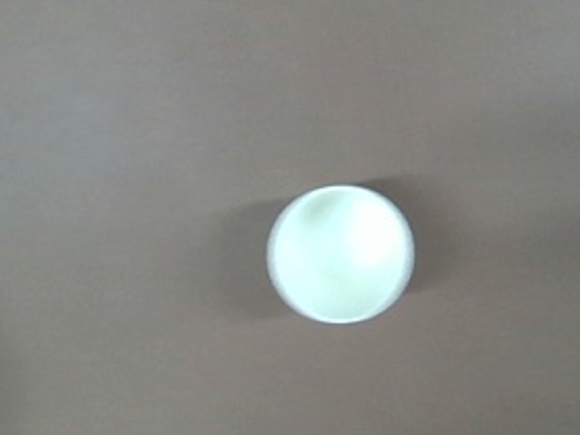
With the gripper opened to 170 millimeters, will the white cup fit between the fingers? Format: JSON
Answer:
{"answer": true}
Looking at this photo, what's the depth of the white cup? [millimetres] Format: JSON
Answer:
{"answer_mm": 507}
